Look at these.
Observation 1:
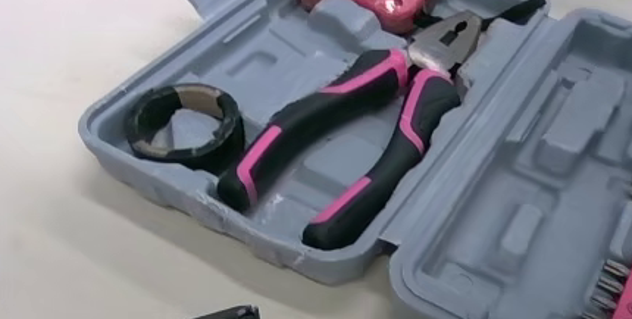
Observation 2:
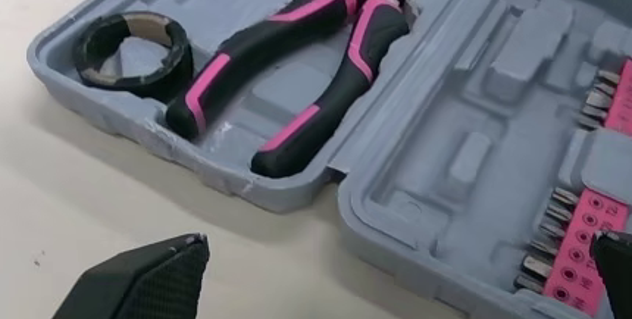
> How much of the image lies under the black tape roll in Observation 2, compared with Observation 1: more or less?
More.
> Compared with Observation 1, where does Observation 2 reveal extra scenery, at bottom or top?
Bottom.
